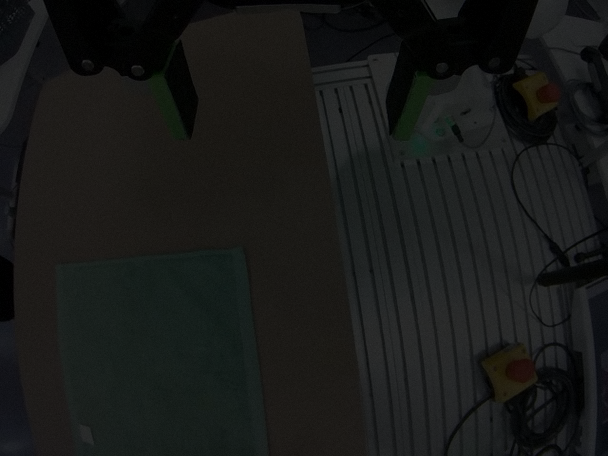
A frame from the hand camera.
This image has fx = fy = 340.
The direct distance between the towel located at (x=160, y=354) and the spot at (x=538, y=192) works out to 70 centimetres.
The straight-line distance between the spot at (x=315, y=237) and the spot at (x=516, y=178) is 42 centimetres.
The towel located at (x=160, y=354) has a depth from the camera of 42 centimetres.
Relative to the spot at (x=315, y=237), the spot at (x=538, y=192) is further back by 12 centimetres.
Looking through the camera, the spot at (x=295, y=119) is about 48 centimetres away.
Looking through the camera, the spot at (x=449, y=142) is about 58 centimetres away.
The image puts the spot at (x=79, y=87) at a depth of 56 centimetres.
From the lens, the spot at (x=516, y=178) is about 57 centimetres away.
